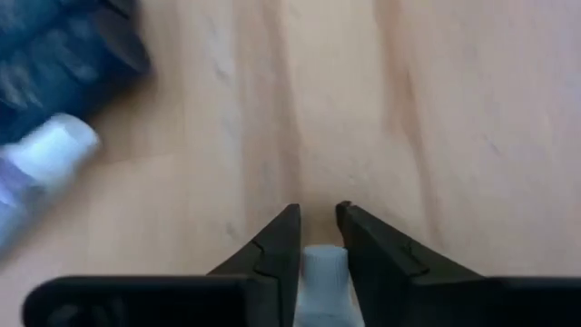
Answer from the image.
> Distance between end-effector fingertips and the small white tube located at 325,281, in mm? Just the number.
23
